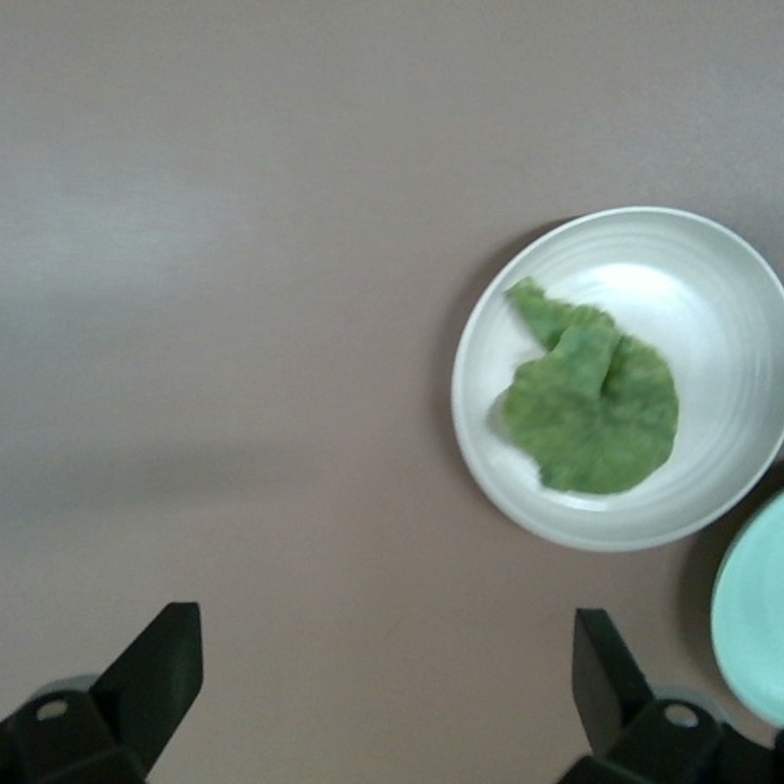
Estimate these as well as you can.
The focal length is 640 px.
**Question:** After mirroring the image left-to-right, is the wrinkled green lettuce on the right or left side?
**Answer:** Left

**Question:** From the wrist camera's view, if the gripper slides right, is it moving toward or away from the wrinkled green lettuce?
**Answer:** Toward

